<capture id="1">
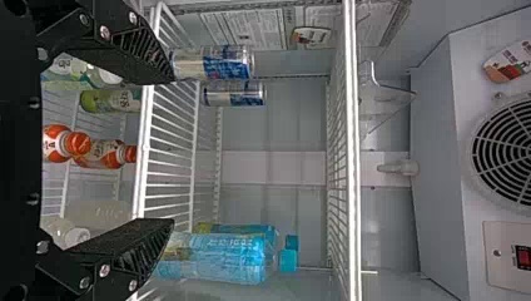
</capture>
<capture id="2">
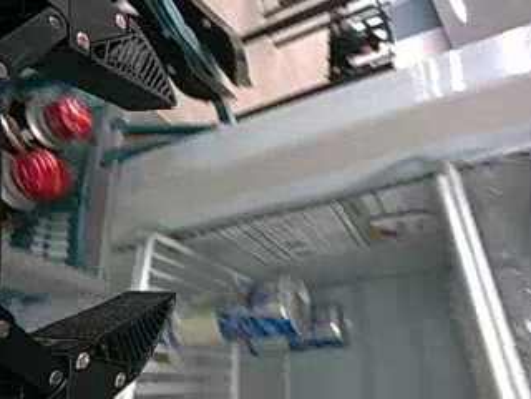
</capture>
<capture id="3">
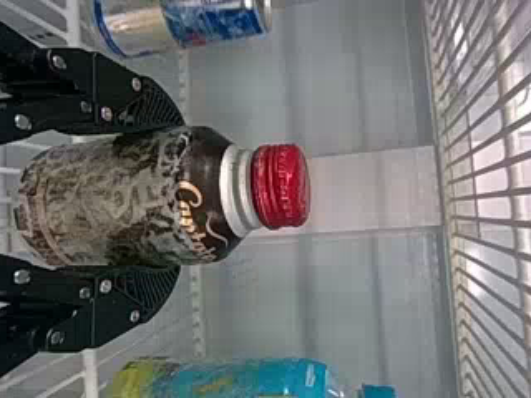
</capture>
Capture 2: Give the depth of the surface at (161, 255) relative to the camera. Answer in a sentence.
Along the camera's viewing axis, the surface at (161, 255) is 375 mm out.
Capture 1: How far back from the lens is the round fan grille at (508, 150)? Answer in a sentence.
The round fan grille at (508, 150) is at a depth of 399 mm.
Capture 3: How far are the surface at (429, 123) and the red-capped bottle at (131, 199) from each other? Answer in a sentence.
The distance separating the surface at (429, 123) and the red-capped bottle at (131, 199) is roughly 336 mm.
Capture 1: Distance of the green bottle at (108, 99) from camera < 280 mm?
No.
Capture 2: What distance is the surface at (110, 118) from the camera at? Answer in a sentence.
From where the picture was taken, the surface at (110, 118) is about 335 mm away.
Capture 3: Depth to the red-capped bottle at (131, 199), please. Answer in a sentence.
The red-capped bottle at (131, 199) appears at a camera distance of 136 mm.
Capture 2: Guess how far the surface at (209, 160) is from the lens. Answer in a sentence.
The image puts the surface at (209, 160) at a depth of 305 mm.
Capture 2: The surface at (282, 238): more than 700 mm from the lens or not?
No.
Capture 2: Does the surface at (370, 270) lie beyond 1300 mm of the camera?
No.
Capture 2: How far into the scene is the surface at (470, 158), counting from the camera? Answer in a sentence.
The distance from the camera to the surface at (470, 158) is 280 mm.
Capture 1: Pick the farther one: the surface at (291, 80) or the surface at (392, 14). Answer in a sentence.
Between the surface at (392, 14) and the surface at (291, 80), the one that lies farther from the camera is the surface at (291, 80).
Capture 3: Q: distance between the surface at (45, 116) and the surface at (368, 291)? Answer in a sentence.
The actual distance between the surface at (45, 116) and the surface at (368, 291) is close to 352 mm.
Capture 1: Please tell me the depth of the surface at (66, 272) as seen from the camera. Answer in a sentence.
From where the picture was taken, the surface at (66, 272) is about 93 mm away.
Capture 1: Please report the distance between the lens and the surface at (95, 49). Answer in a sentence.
The surface at (95, 49) is at a depth of 120 mm.
